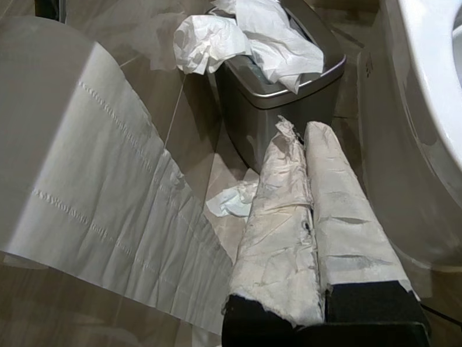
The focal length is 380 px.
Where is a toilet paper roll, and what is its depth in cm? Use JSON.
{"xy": [9, 136], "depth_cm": 14.9}
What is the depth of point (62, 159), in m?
0.163
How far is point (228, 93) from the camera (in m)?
0.630
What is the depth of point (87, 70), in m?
0.174
